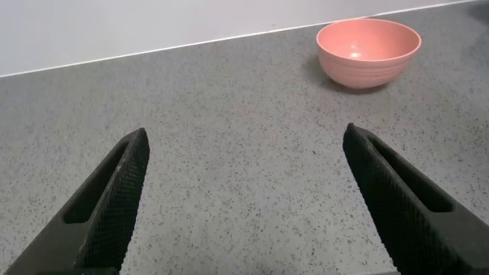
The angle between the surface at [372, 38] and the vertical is 25°.
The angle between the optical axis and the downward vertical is 47°.
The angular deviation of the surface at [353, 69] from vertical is 19°.
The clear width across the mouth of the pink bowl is 137 millimetres.
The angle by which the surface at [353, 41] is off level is 59°.
